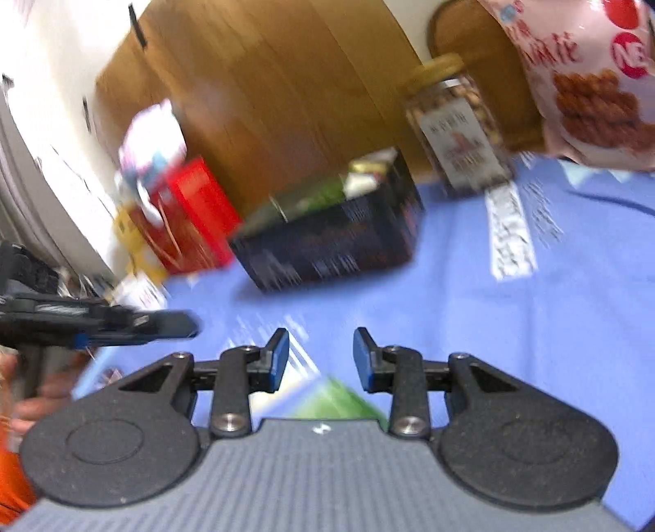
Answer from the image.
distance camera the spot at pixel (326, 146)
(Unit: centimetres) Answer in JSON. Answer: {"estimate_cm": 47.0}
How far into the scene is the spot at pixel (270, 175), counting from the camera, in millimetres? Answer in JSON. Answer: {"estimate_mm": 542}
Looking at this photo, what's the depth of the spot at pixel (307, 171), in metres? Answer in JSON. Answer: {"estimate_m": 0.511}
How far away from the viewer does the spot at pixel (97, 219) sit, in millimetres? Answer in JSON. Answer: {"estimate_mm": 761}
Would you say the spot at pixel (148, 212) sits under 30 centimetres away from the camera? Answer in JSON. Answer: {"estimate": false}
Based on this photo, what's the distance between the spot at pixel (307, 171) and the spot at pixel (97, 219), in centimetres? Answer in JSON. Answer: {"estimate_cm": 71.5}
